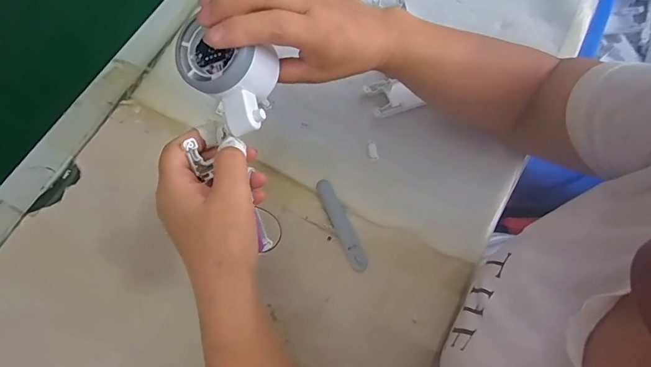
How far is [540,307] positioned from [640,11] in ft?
2.17

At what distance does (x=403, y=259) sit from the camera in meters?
0.38

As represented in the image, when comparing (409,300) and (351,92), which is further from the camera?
(351,92)

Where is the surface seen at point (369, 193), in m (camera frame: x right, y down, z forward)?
(0.044, 0.010, 0.403)

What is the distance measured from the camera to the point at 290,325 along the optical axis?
363 mm

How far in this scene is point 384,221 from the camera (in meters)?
0.39

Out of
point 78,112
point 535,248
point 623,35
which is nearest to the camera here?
point 535,248

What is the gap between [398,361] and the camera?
0.36 meters

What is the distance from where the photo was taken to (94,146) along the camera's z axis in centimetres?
41.2

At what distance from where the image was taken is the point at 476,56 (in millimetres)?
348

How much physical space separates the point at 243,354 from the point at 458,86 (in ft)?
0.94

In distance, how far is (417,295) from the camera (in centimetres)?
37.5

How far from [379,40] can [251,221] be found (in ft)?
0.57

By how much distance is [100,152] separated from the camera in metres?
0.41

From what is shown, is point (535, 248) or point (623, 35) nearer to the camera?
point (535, 248)

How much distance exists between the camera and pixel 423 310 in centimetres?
37.2

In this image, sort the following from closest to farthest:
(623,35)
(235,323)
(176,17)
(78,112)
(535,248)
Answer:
(235,323)
(535,248)
(78,112)
(176,17)
(623,35)

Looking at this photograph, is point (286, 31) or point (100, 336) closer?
point (286, 31)

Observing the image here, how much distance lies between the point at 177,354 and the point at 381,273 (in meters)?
0.20

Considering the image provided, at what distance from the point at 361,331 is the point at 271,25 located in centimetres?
27.0

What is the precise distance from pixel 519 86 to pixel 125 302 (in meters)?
0.41

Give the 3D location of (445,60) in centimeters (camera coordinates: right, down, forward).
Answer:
(10.5, -10.7, 34.9)

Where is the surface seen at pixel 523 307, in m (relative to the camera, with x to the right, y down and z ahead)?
(0.133, 0.083, 0.269)
